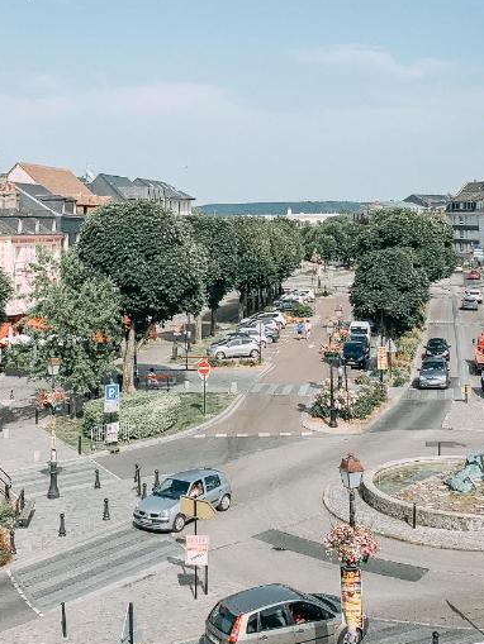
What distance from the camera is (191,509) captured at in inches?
863

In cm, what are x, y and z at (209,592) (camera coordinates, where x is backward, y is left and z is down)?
(-2050, 75, 623)

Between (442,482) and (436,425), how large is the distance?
9403 mm

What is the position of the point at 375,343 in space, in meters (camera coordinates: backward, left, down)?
(-58.97, -9.15, 1.42)

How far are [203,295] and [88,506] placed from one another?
2068 cm

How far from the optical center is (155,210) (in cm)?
4478

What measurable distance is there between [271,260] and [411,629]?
59392 mm

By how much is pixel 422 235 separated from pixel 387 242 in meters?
14.3

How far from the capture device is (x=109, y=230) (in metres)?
43.6

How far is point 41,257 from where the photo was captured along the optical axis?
40.9 m

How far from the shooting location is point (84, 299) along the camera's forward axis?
38.4m

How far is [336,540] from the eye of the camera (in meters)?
17.5

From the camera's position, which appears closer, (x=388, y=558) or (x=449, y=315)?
(x=388, y=558)

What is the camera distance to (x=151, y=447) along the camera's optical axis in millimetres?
35020

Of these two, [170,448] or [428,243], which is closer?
[170,448]

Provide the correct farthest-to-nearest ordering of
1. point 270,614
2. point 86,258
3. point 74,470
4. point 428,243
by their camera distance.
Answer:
1. point 428,243
2. point 86,258
3. point 74,470
4. point 270,614

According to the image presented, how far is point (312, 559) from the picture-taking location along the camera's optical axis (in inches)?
891

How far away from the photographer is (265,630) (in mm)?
16819

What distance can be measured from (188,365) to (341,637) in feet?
121

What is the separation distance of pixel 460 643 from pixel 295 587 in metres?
4.48

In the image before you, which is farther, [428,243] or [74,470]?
[428,243]

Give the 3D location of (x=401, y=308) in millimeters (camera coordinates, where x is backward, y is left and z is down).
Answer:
(-52059, -9647, -886)

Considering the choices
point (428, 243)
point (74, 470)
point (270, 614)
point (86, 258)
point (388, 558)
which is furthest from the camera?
point (428, 243)
